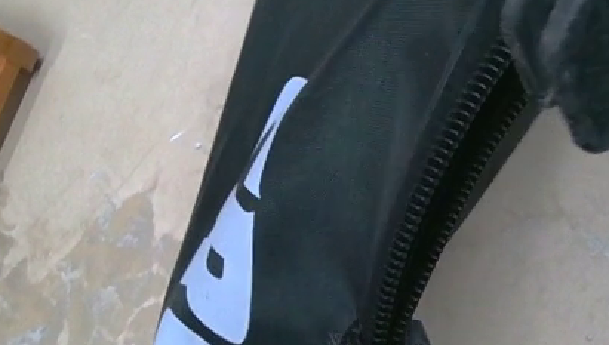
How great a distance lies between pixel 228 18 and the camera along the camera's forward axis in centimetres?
32.2

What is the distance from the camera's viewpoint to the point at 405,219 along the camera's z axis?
0.107 metres

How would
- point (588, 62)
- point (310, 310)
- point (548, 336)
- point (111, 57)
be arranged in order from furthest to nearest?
point (111, 57)
point (548, 336)
point (310, 310)
point (588, 62)

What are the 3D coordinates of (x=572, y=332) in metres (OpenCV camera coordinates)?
(0.104, 0.062, 0.230)

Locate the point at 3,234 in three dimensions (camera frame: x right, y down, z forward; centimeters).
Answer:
(-14.2, 3.1, 33.6)

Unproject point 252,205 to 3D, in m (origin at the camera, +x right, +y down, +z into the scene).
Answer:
(-0.014, 0.010, 0.187)

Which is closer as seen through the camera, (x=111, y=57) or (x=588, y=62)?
(x=588, y=62)

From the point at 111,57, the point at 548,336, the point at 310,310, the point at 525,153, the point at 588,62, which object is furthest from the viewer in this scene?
the point at 111,57

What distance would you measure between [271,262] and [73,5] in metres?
0.235

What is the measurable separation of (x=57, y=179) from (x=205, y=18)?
0.105 m

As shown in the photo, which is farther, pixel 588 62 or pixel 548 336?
pixel 548 336

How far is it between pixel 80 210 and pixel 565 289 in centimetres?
22.5

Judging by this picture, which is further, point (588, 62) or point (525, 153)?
point (525, 153)

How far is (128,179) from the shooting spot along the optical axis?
0.319 metres

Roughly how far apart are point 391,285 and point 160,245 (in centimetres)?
21.0

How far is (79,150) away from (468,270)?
0.647 feet

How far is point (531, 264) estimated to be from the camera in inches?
9.52

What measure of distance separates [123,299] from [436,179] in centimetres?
23.0

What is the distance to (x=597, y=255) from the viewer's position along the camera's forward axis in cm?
23.3

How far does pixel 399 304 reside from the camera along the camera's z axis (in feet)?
0.365

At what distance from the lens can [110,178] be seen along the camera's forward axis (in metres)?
0.323

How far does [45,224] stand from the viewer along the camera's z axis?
329mm

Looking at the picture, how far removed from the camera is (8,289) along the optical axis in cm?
32.7
